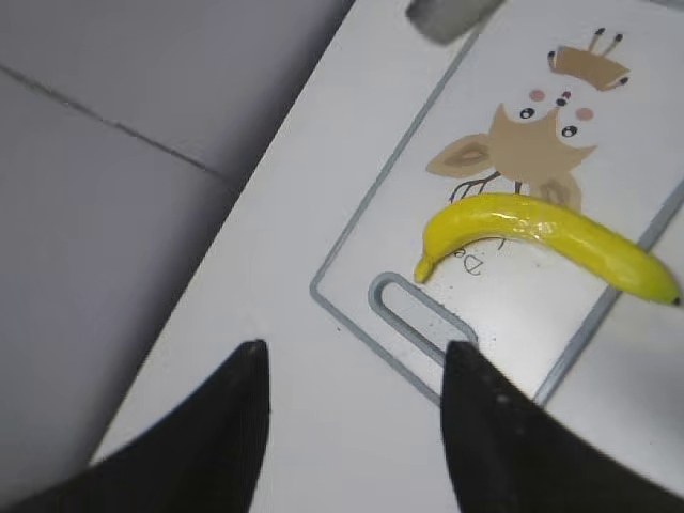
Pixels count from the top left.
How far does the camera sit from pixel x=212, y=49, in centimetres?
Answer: It's about 52.3 cm away.
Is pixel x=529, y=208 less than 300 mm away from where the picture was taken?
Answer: Nope
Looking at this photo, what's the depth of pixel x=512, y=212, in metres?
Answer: 0.405 m or so.
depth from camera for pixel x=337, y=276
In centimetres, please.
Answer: 51.1 cm from the camera.
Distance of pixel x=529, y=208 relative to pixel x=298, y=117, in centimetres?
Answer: Estimated: 29.5 cm.
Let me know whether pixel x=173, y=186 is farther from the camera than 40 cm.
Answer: Yep
